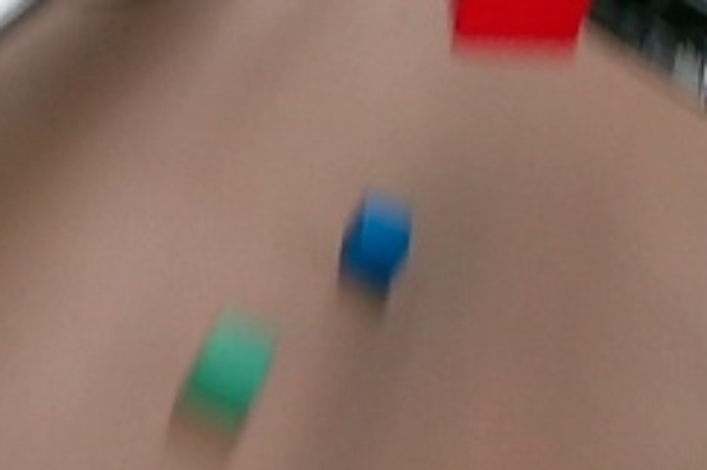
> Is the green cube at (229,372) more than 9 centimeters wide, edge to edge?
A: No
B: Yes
A
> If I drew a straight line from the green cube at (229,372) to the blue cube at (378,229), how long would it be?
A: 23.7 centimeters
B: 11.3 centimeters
A
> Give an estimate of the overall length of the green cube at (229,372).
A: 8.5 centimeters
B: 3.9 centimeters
A
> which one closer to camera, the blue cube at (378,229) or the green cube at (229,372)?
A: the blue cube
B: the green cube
B
